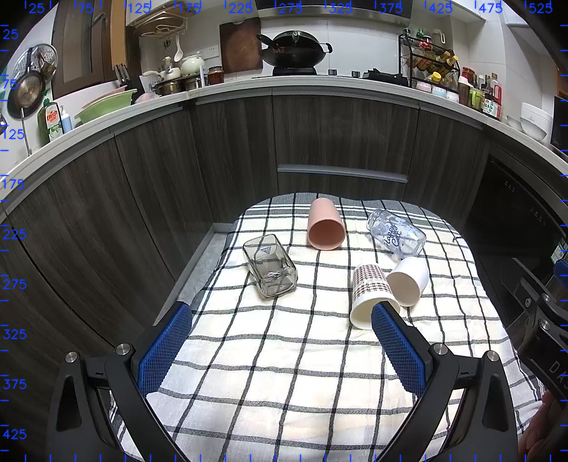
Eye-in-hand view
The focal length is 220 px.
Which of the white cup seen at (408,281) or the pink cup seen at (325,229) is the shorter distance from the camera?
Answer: The white cup.
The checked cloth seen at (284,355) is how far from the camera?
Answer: 10.8 inches.
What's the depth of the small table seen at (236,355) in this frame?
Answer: 10.8 inches.
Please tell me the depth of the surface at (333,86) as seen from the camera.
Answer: 25.8 inches.
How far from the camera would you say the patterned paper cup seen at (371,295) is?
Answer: 10.6 inches.
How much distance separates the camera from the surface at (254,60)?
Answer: 39.9 inches.
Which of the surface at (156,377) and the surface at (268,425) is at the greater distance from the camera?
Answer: The surface at (268,425).
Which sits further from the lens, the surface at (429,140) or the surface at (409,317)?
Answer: The surface at (429,140).
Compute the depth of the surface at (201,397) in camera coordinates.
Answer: 8.6 inches.
